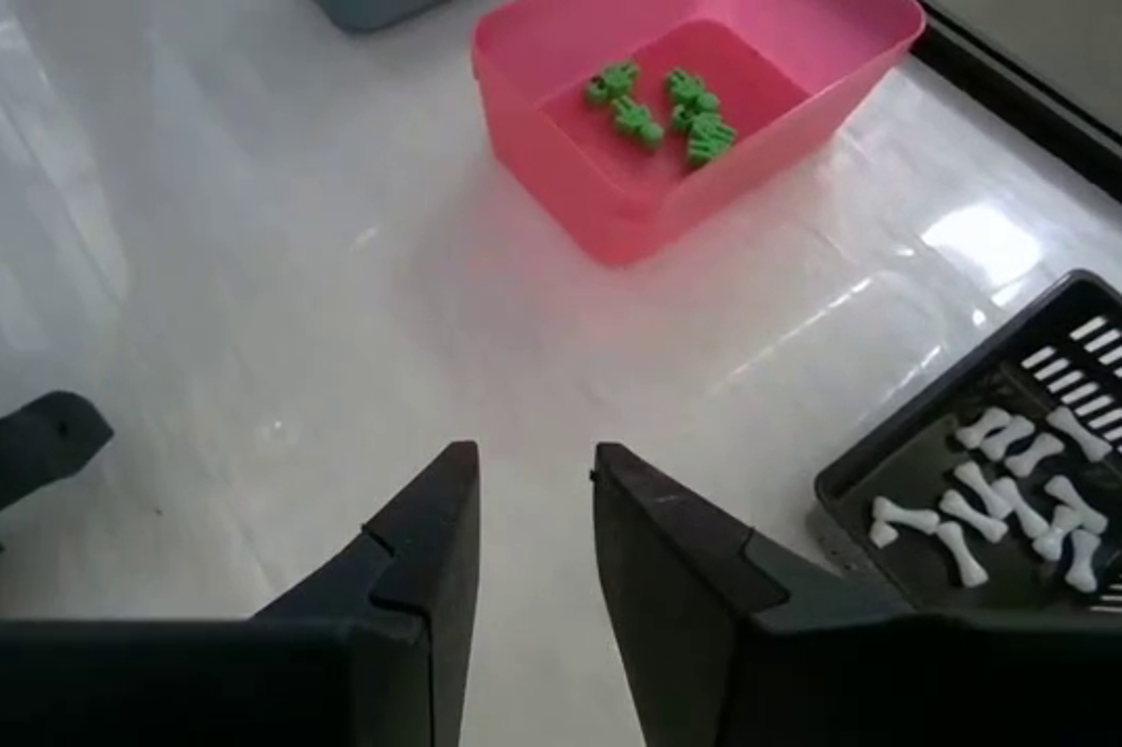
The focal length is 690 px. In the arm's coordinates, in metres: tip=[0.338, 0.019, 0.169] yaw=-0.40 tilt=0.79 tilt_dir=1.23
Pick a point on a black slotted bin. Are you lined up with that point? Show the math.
Black slotted bin: at (1072, 352)
Going straight down, the gripper lands at: (540, 603)
Error right in the image ~ 0.225 m
Error up in the image ~ 0.099 m
Image right, in the arm's axes = (cos(yaw), sin(yaw)) = (cos(-0.40), sin(-0.40)) = (0.921, -0.389)
Image up, in the arm's axes = (-sin(yaw), cos(yaw)) = (0.389, 0.921)
Move = error right * image right + error up * image up = 0.225 * (0.921, -0.389) + 0.099 * (0.389, 0.921) = (0.246, 0.004) m
Target = tip + move = (0.338, 0.019) + (0.246, 0.004) = (0.584, 0.023) m
Distance to move = sqrt(0.246**2 + 0.004**2) = 0.246 m
Lined up (within 0.02 m)? 0.246 >= 0.02, so no
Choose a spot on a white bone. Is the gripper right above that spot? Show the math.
White bone: at (957, 507)
Going straight down, the gripper lands at: (540, 603)
Error right in the image ~ 0.172 m
Error up in the image ~ 0.038 m
Image right, in the arm's axes = (cos(yaw), sin(yaw)) = (cos(-0.40), sin(-0.40)) = (0.921, -0.389)
Image up, in the arm's axes = (-sin(yaw), cos(yaw)) = (0.389, 0.921)
Move = error right * image right + error up * image up = 0.172 * (0.921, -0.389) + 0.038 * (0.389, 0.921) = (0.173, -0.032) m
Target = tip + move = (0.338, 0.019) + (0.173, -0.032) = (0.511, -0.013) m
Distance to move = sqrt(0.173**2 + (-0.032)**2) = 0.176 m
Lined up (within 0.02 m)? 0.176 >= 0.02, so no
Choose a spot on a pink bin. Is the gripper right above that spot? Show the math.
Pink bin: at (790, 53)
Going straight down, the gripper lands at: (540, 603)
Error right in the image ~ 0.144 m
Error up in the image ~ 0.288 m
Image right, in the arm's axes = (cos(yaw), sin(yaw)) = (cos(-0.40), sin(-0.40)) = (0.921, -0.389)
Image up, in the arm's axes = (-sin(yaw), cos(yaw)) = (0.389, 0.921)
Move = error right * image right + error up * image up = 0.144 * (0.921, -0.389) + 0.288 * (0.389, 0.921) = (0.245, 0.209) m
Target = tip + move = (0.338, 0.019) + (0.245, 0.209) = (0.583, 0.228) m
Distance to move = sqrt(0.245**2 + 0.209**2) = 0.322 m
Lined up (within 0.02 m)? 0.322 >= 0.02, so no
